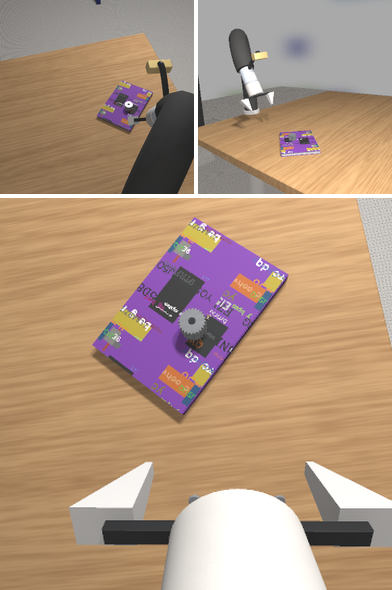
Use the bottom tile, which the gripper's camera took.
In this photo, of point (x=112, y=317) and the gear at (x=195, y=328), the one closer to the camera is the gear at (x=195, y=328).
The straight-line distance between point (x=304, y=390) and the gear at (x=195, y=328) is 4.8 in.
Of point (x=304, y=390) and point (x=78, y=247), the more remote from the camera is point (x=78, y=247).
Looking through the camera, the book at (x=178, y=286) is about 12.0 in away.
